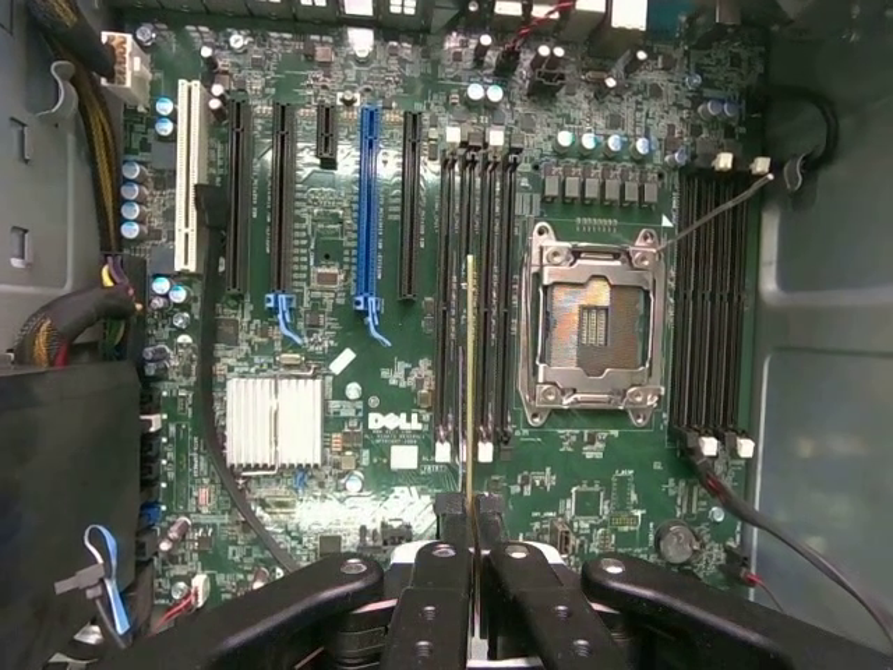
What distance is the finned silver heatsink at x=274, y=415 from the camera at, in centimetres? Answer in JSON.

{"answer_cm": 26.1}

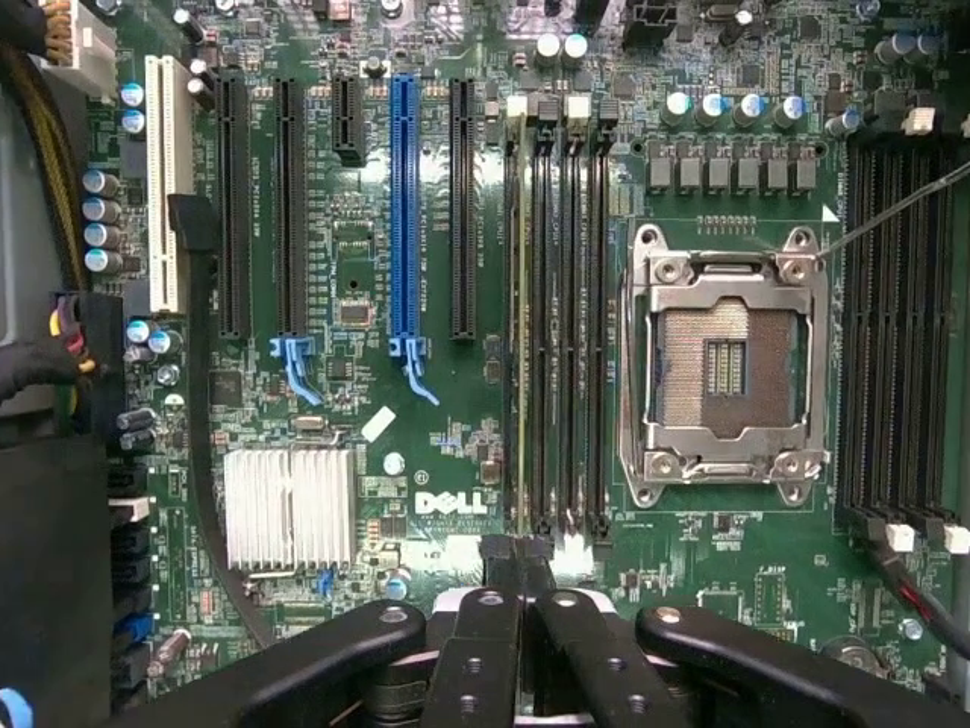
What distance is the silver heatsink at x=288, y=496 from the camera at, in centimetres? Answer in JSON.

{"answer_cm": 21.3}

